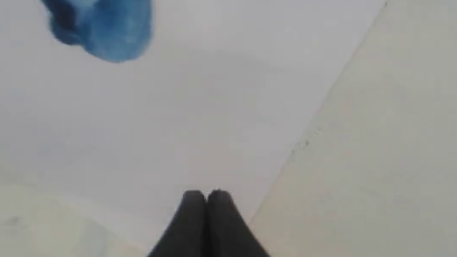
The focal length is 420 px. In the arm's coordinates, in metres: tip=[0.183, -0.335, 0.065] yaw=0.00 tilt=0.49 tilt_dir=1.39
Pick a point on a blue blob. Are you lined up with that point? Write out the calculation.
Blue blob: at (111, 24)
Going straight down, the gripper lands at: (193, 205)
Gap right in the picture ≈ -0.032 m
Gap up in the picture ≈ 0.071 m
Picture right, in the arm's axes = (cos(yaw), sin(yaw)) = (cos(0.00), sin(0.00)) = (1.000, 0.000)
Picture up, in the arm's axes = (-sin(yaw), cos(yaw)) = (0.000, 1.000)
Move = gap right * picture right + gap up * picture up = -0.032 * (1.000, 0.000) + 0.071 * (0.000, 1.000) = (-0.032, 0.071) m
Goal = tip + move = (0.183, -0.335) + (-0.032, 0.071) = (0.151, -0.264) m
Distance to move = sqrt((-0.032)^2 + 0.071^2) = 0.078 m
Lined up (within 0.02 m)? 0.078 >= 0.02, so no
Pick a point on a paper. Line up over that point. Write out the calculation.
Paper: at (265, 8)
Going straight down, the gripper lands at: (193, 205)
Gap right in the picture ≈ 0.029 m
Gap up in the picture ≈ 0.080 m
Picture right, in the arm's axes = (cos(yaw), sin(yaw)) = (cos(0.00), sin(0.00)) = (1.000, 0.000)
Picture up, in the arm's axes = (-sin(yaw), cos(yaw)) = (0.000, 1.000)
Move = gap right * picture right + gap up * picture up = 0.029 * (1.000, 0.000) + 0.080 * (0.000, 1.000) = (0.029, 0.080) m
Goal = tip + move = (0.183, -0.335) + (0.029, 0.080) = (0.212, -0.255) m
Distance to move = sqrt(0.029^2 + 0.080^2) = 0.085 m
Lined up already (within 0.02 m)? 0.085 >= 0.02, so no
